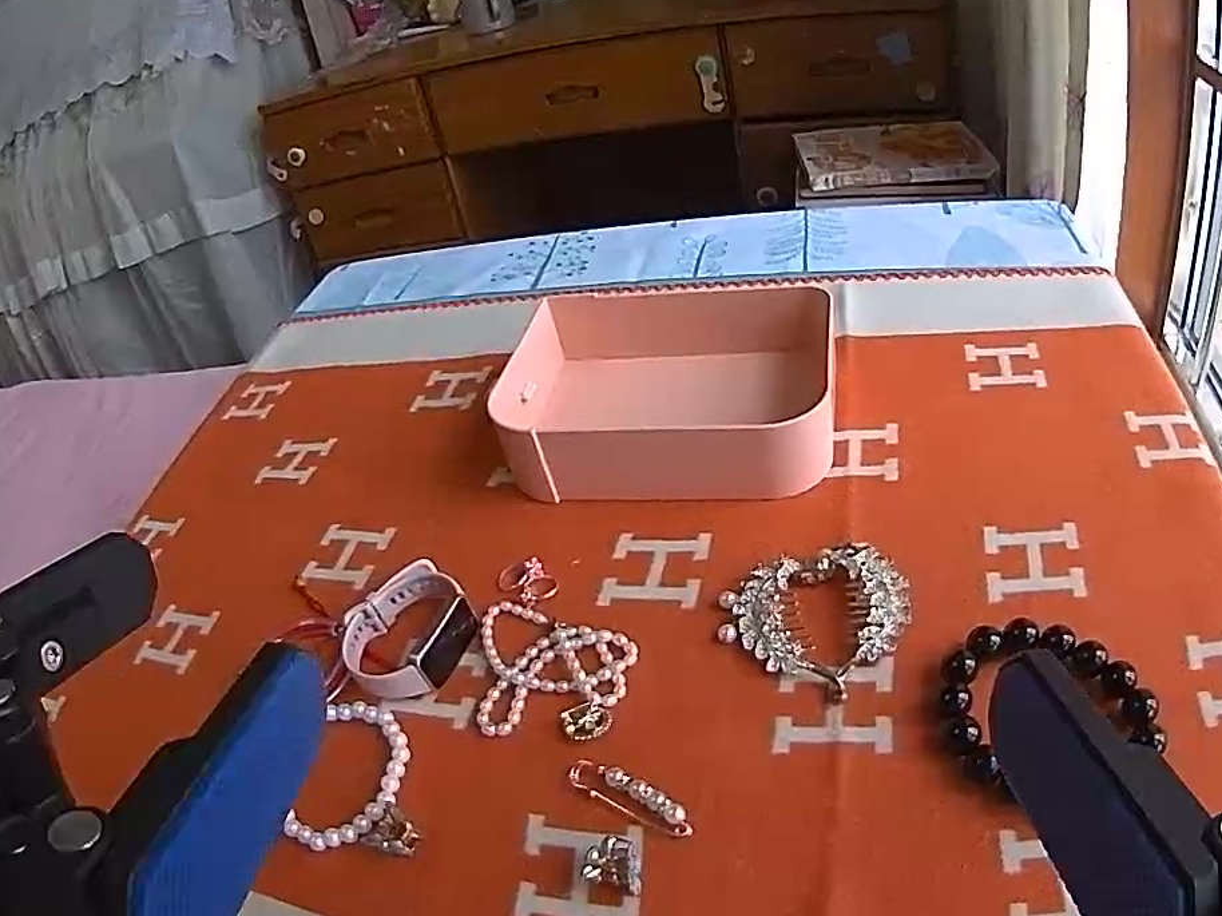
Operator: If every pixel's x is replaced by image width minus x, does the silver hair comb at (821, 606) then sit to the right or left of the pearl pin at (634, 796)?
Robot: left
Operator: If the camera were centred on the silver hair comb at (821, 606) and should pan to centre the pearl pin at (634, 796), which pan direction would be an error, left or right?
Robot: right
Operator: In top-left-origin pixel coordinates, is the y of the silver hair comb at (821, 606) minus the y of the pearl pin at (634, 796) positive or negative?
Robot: negative
